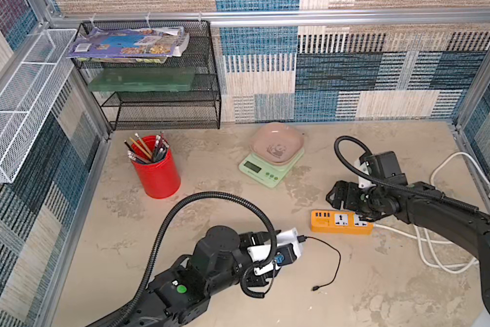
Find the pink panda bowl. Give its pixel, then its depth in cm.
(276, 143), 112.4 cm
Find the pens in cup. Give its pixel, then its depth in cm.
(144, 149), 99.7 cm
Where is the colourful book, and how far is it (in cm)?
(139, 45), 83.1 cm
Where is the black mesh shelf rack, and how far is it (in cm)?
(164, 72), 107.3 cm
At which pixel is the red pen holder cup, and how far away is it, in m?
(152, 158), 1.002 m
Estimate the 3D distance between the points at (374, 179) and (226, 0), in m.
0.574
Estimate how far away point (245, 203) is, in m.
0.541
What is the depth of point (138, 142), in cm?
98.4
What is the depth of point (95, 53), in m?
0.806
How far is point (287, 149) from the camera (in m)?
1.116
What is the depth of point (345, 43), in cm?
105.1
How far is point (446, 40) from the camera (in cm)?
104.3
